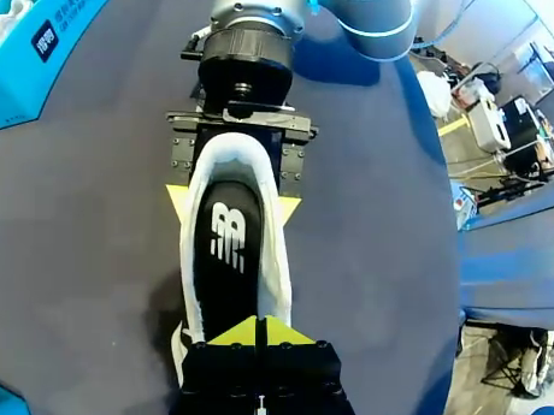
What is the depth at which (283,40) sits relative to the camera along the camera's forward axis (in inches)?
6.12

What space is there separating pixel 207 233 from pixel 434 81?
1837mm

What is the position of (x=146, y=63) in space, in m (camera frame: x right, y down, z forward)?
(-0.182, -0.211, 0.287)

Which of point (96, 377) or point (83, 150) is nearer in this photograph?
point (96, 377)

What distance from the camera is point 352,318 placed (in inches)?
10.22

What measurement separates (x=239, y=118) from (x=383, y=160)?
213 millimetres

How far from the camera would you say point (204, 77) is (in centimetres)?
16.0

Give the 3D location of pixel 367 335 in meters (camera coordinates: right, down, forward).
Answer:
(0.109, 0.147, 0.258)

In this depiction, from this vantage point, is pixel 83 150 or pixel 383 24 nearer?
pixel 383 24

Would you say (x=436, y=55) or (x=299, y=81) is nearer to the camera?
(x=299, y=81)

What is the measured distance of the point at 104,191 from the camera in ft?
0.772

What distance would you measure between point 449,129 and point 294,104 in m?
1.850

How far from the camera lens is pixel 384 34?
8.93 inches

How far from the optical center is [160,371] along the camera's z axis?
20.2cm

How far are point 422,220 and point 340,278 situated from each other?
153mm

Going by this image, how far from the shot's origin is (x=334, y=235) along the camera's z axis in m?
0.279

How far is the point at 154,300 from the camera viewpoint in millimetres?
222
